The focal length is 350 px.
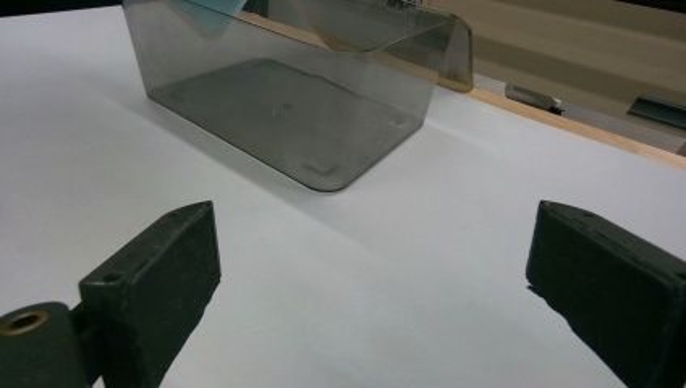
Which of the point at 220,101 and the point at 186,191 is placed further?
the point at 220,101

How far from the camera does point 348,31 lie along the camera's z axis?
35.6 centimetres

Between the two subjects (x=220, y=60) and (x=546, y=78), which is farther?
(x=546, y=78)

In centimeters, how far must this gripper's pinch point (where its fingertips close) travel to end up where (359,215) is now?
11.9

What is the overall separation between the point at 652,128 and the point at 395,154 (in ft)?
4.168

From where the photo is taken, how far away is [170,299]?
0.230ft

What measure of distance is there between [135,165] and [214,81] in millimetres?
81

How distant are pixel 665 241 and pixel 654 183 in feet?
0.281

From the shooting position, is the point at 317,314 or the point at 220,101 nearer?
the point at 317,314

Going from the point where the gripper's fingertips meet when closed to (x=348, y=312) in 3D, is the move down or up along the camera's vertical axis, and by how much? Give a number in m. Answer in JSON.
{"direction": "down", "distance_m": 0.053}

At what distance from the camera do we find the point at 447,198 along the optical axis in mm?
256

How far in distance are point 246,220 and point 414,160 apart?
0.146m

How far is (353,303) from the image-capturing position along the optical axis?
0.591 ft

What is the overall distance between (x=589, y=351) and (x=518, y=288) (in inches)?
1.66

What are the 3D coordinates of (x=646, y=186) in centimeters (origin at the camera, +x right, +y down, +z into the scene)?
(25.9, -0.6, 29.7)

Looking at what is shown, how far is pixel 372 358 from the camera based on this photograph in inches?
6.26

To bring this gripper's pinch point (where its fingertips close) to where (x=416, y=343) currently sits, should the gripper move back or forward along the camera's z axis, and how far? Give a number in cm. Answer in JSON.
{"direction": "forward", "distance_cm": 5.4}

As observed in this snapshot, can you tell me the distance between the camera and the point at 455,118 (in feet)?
1.172

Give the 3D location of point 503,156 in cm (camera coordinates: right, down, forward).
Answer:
(14.3, -3.3, 31.1)

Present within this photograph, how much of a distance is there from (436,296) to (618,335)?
123 mm

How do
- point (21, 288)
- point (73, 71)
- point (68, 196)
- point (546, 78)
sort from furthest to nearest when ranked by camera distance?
point (546, 78)
point (73, 71)
point (68, 196)
point (21, 288)

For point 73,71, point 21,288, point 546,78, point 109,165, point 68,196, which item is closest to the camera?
point 21,288

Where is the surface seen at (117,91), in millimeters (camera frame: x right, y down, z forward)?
(-210, -95, 325)

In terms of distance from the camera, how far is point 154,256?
6.6 cm

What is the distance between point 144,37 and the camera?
274mm

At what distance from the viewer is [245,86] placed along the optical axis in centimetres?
23.4

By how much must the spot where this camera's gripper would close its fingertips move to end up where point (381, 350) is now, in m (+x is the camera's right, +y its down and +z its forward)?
(0.009, 0.066, 0.050)
